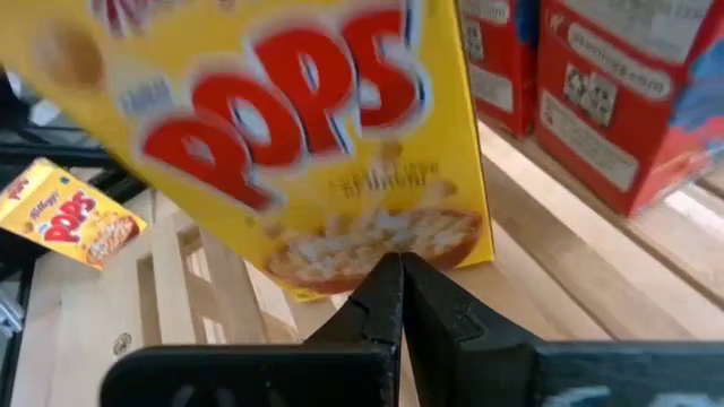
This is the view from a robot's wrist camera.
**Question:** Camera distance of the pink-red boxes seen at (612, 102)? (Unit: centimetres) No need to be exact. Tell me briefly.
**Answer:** In camera coordinates, the pink-red boxes seen at (612, 102) has a depth of 9 centimetres.

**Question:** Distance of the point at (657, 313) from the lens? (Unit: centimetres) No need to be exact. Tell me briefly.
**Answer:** Along the camera's viewing axis, the point at (657, 313) is 10 centimetres out.

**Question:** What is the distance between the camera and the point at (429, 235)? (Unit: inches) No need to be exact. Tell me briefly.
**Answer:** Relative to the camera, the point at (429, 235) sits at a depth of 4 inches.

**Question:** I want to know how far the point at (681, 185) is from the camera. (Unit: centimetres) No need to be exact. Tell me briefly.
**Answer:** The camera is separated from the point at (681, 185) by 11 centimetres.

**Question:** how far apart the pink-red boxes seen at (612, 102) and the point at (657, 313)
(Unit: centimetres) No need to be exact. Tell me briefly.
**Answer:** Between the pink-red boxes seen at (612, 102) and the point at (657, 313), the distance is 6 centimetres.

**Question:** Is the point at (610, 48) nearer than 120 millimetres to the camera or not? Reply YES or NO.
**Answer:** YES

